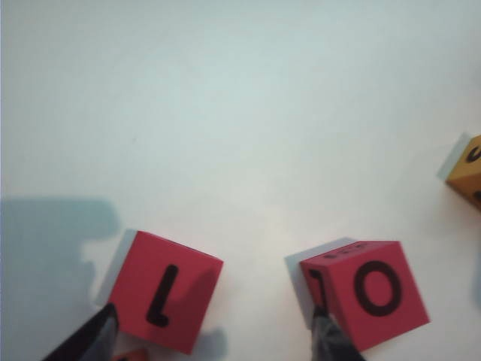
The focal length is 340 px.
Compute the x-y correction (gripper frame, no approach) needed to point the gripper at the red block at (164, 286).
left 4 cm, then down 6 cm
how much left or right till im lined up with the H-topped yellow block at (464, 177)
right 18 cm
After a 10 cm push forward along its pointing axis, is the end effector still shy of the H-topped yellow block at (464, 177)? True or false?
true
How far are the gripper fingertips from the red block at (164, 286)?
about 10 cm
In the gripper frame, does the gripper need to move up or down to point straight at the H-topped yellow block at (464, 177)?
down
